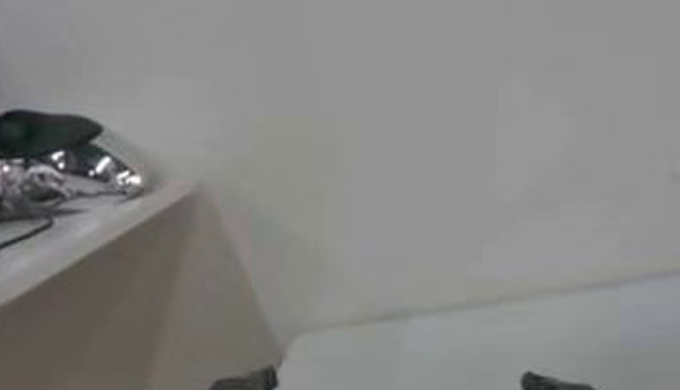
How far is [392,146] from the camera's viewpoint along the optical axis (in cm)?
67.4

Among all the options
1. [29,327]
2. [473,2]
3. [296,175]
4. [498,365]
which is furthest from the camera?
[29,327]

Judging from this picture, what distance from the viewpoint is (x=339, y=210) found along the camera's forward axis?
69.9 cm

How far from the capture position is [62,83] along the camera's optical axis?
2.368 ft

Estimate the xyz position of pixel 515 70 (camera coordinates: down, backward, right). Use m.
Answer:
(-0.126, -0.636, 0.179)

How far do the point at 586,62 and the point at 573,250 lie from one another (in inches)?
7.71

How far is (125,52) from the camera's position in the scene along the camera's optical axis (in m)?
0.703

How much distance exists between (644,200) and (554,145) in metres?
0.111

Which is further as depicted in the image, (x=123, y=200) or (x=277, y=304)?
(x=277, y=304)

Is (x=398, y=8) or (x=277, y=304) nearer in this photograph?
(x=398, y=8)

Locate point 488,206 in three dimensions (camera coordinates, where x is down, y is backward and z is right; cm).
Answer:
(1.3, -66.9, 16.0)

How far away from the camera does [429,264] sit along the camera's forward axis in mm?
693

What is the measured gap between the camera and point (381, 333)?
2.216ft

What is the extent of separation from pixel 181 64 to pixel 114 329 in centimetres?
33.1

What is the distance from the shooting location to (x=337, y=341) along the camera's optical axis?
684mm

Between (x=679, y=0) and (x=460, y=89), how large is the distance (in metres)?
0.224

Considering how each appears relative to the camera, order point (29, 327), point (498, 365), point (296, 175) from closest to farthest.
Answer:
point (498, 365) → point (296, 175) → point (29, 327)

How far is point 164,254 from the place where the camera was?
0.746 m

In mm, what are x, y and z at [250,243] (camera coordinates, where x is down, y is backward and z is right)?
(55, -724, -100)

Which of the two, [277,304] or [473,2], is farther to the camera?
[277,304]

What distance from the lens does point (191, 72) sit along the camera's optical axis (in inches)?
27.34

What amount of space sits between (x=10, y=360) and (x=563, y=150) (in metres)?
0.715

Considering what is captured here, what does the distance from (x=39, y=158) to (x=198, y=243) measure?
0.609 ft
